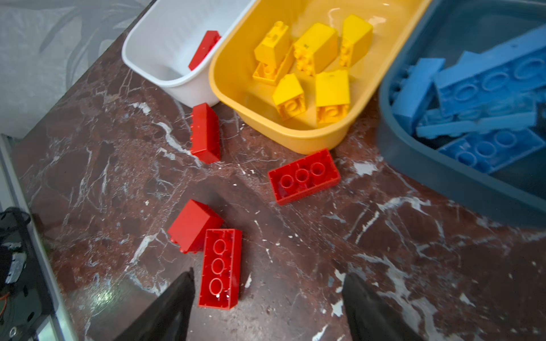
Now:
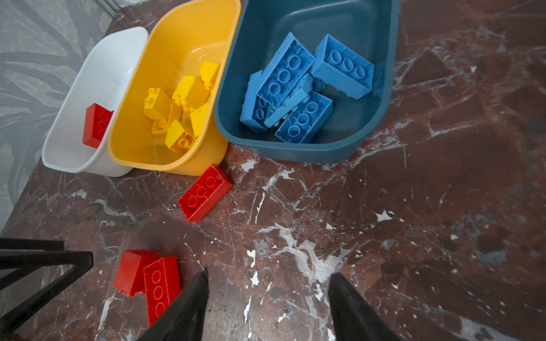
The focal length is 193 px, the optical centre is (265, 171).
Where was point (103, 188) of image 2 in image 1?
[171, 113]
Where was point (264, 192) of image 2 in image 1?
[379, 211]
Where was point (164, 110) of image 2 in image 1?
[279, 56]
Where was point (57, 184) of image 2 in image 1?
[119, 85]
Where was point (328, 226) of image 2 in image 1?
[463, 297]
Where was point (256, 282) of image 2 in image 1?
[338, 313]
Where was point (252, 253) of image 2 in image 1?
[342, 276]
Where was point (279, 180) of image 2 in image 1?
[405, 207]
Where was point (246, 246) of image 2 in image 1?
[336, 264]
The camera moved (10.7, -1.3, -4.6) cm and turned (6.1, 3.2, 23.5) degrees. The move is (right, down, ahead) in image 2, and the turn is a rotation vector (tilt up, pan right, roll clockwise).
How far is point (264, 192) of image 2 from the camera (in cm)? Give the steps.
Match in image 1: (379, 211)
Lens distortion: small
Corrected for the turn = (379, 211) rotated by (-6.1, -3.2, -23.5) degrees = (377, 184)
Disparity in x = 377 - 264 = 113 px
Pixels from centre = 377 - 265 = 112 px
Depth = (focal length * move right - pixels from centre * move ahead) / disparity = (193 * 10.7 - 112 * (-4.6)) / 113 = (2065.1 - (-515.2)) / 113 = 2580.3 / 113 = 22.8 cm
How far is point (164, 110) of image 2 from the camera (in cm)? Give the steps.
Match in image 1: (279, 56)
Lens distortion: small, but non-square pixels can throw off triangulation
Depth by eye ~ 28.8 cm
